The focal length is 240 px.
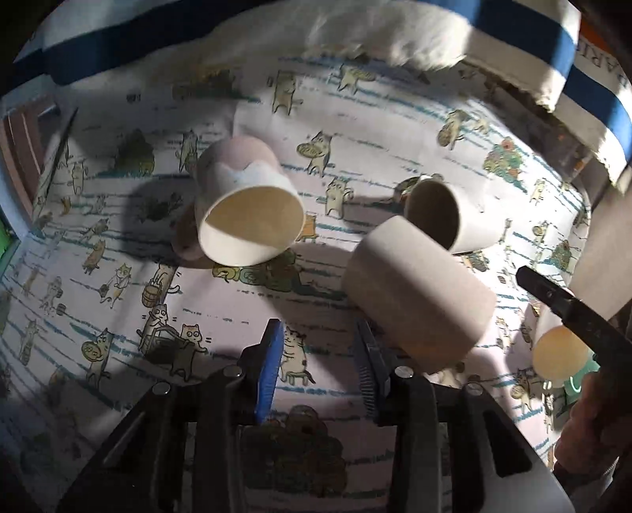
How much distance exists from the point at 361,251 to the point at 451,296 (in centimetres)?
6.5

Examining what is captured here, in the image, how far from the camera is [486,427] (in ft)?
0.153

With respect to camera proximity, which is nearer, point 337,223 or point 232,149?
point 232,149

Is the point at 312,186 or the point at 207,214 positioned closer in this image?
the point at 207,214

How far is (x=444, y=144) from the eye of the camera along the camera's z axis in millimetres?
234

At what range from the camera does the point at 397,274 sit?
0.472ft

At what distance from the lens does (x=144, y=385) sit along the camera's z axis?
0.402 ft

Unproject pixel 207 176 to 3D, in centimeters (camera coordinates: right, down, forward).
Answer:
(-7.9, -6.4, 15.7)

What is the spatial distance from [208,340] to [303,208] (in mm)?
119

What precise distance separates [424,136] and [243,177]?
21.4 cm

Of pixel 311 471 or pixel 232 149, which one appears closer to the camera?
pixel 311 471

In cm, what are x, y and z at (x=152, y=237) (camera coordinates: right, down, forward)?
(-16.3, -2.6, 20.4)

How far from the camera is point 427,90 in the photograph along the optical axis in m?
0.208

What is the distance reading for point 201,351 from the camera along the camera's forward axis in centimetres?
15.0

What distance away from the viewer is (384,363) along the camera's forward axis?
0.081 m

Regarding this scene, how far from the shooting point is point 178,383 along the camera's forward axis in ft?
0.432

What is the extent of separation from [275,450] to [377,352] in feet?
0.328

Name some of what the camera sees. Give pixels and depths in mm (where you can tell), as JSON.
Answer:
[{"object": "cat-print cloth", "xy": [117, 283], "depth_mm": 166}, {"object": "beige cup", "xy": [419, 303], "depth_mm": 136}, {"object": "wooden panel", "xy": [600, 244]}, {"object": "white cup", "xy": [447, 216], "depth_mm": 240}]
